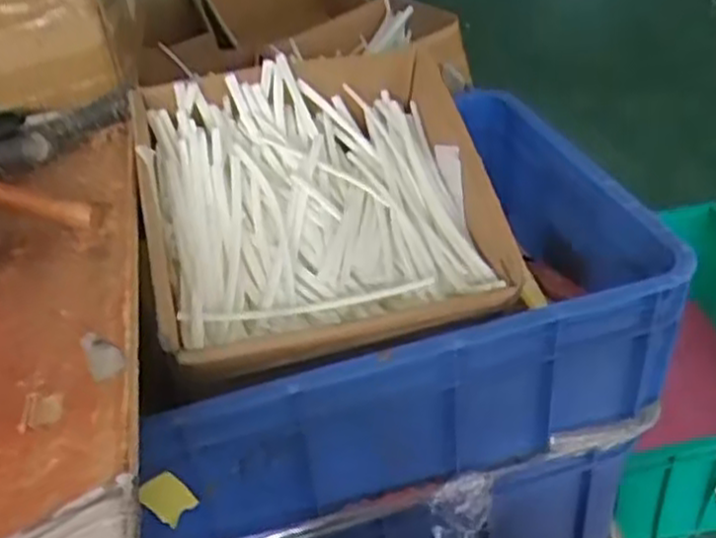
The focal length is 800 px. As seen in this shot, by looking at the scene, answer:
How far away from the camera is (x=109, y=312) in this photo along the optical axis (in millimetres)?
583

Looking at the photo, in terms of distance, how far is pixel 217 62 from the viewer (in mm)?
1665

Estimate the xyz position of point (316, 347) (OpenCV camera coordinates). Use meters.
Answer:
(-0.035, 0.066, 0.663)

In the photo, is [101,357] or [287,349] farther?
[287,349]

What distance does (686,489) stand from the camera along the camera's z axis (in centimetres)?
114.2

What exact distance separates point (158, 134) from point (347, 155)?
199 millimetres

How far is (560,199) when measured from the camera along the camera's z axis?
88.6 cm

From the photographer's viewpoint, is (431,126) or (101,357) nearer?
(101,357)

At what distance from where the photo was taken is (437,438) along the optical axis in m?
0.732

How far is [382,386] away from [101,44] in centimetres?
46.4

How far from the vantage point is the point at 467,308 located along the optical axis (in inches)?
27.23

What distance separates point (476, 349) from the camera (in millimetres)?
660

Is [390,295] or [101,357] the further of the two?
[390,295]

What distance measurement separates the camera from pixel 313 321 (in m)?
0.720

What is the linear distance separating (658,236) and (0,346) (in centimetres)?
54.4

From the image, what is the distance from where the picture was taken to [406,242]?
77.6 centimetres

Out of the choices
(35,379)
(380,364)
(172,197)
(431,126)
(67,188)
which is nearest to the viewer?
(35,379)

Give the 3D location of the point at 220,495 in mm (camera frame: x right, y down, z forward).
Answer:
(-120, 198, 690)

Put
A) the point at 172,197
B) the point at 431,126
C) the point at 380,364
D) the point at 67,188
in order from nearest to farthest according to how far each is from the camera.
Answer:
the point at 380,364 < the point at 67,188 < the point at 172,197 < the point at 431,126

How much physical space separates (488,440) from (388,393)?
13.8 cm

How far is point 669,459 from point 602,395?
411 mm

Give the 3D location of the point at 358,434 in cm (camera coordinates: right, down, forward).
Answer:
(0.0, 14.5, 69.9)

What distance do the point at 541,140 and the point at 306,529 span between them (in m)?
0.485
